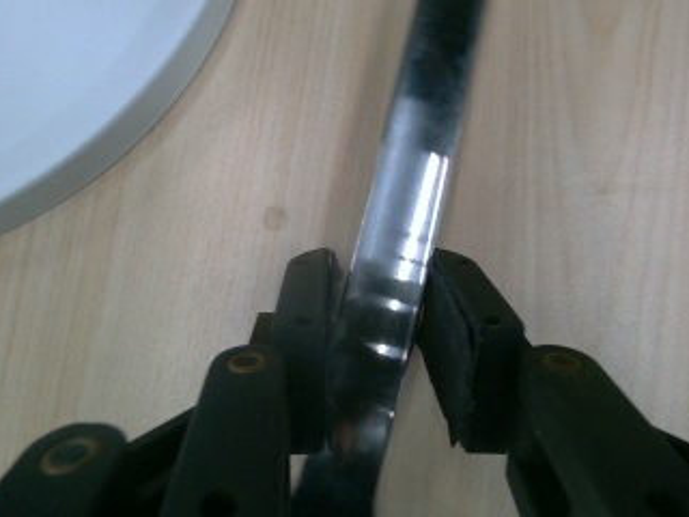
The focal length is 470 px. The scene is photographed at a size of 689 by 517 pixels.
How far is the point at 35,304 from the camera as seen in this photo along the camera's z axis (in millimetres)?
112

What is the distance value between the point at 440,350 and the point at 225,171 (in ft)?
0.232

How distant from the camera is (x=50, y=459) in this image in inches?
2.13

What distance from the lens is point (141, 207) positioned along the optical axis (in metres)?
0.117

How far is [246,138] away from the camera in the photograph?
0.396 feet

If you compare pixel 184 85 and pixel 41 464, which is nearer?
pixel 41 464

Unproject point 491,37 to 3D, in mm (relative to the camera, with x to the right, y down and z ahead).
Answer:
(40, -60, 128)

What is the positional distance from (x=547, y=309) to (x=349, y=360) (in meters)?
0.059

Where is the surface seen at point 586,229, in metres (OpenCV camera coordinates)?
(0.062, -0.007, 0.120)

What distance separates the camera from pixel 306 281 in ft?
0.282

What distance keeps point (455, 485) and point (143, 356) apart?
0.080 m

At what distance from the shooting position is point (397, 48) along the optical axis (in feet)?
0.415

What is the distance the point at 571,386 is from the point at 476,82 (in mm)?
89

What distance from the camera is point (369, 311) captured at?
8.8 centimetres

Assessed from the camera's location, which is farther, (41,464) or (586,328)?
(586,328)

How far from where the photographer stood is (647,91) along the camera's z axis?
0.128 m

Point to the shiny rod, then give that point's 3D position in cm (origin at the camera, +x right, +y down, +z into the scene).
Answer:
(416,184), at (1.4, -1.4, 9.0)
